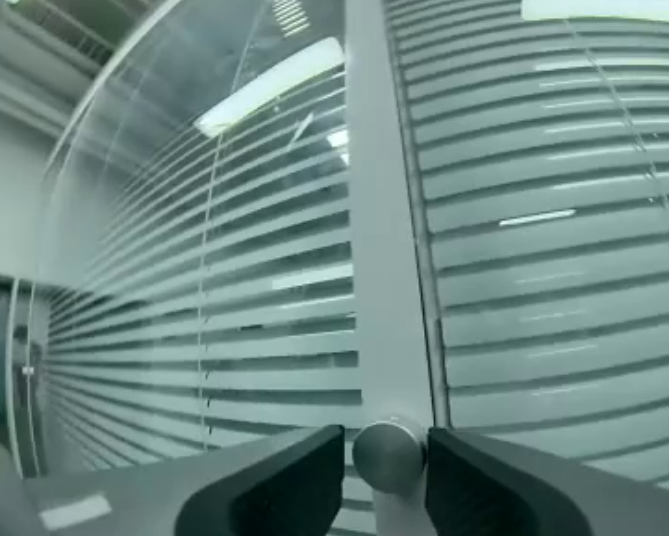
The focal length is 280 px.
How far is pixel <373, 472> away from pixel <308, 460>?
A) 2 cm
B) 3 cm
B
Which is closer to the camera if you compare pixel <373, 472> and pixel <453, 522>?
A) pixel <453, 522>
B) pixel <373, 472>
A
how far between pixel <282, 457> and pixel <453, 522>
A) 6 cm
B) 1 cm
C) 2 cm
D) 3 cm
A
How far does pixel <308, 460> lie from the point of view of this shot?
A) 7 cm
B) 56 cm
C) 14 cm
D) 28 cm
A
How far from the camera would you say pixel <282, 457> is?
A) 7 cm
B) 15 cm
A
